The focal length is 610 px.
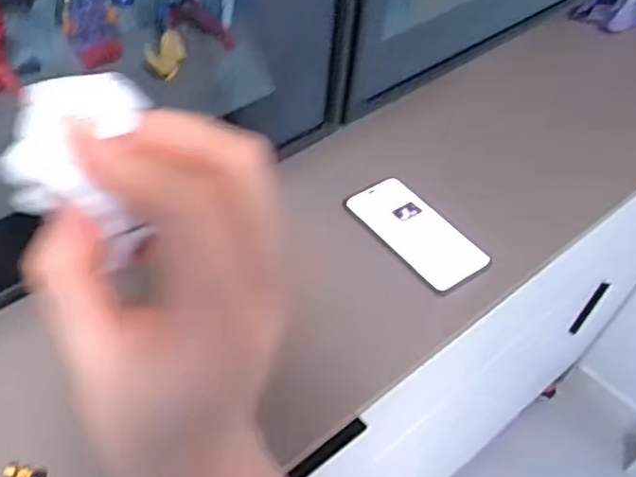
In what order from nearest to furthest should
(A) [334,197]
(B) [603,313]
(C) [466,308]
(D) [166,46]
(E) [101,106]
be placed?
(E) [101,106] → (D) [166,46] → (C) [466,308] → (A) [334,197] → (B) [603,313]

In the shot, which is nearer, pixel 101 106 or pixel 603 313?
pixel 101 106

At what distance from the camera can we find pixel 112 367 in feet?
0.564

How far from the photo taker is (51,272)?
0.545 ft

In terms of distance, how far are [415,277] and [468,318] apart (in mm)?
72

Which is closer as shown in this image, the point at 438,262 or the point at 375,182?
the point at 438,262

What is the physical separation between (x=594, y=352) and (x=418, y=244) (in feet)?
4.360

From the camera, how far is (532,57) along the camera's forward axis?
1165 mm

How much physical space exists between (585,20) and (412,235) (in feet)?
2.034

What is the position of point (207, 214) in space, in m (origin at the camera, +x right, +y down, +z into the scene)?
(-0.029, -0.006, 0.155)

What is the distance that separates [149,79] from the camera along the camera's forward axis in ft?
0.837

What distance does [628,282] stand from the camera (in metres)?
1.709

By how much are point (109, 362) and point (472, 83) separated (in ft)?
3.947

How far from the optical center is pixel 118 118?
16.2 centimetres

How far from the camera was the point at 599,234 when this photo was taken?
1.819m

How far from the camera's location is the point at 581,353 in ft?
6.103

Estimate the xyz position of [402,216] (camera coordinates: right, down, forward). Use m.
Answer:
(0.099, -0.026, 0.744)

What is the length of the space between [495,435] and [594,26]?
1106 millimetres

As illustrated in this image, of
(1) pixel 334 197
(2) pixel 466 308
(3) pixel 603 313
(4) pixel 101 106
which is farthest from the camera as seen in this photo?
(3) pixel 603 313

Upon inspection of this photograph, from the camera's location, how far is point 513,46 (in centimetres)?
118.8

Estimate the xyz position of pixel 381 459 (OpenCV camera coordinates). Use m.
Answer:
(0.179, 0.630, 1.748)

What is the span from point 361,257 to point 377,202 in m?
0.071
